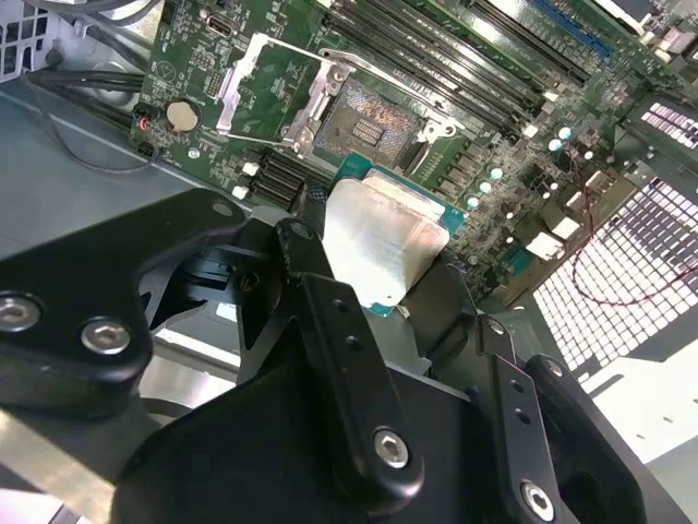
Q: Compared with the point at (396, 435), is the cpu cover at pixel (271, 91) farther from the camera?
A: Yes.
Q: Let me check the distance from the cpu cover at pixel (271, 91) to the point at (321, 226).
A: Approximately 190 millimetres.
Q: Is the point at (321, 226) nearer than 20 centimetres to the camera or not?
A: Yes.
